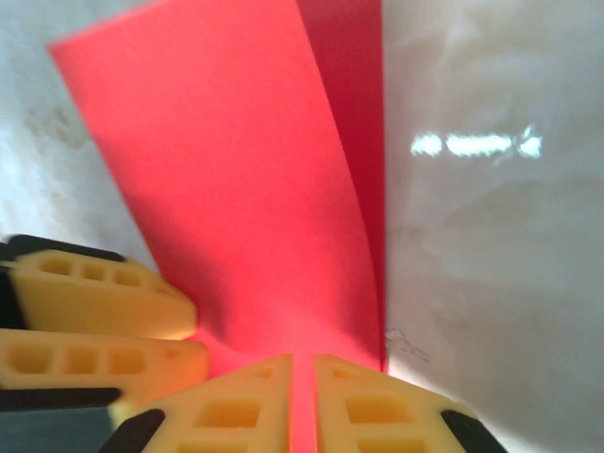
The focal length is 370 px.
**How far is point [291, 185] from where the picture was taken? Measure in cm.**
~10.0cm.

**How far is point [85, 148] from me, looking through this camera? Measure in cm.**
~16.5cm.

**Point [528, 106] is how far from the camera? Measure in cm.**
~6.7cm.

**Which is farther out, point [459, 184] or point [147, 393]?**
Point [147, 393].

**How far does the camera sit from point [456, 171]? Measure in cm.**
~7.7cm.

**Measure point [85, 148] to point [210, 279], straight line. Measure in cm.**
~9.1cm.

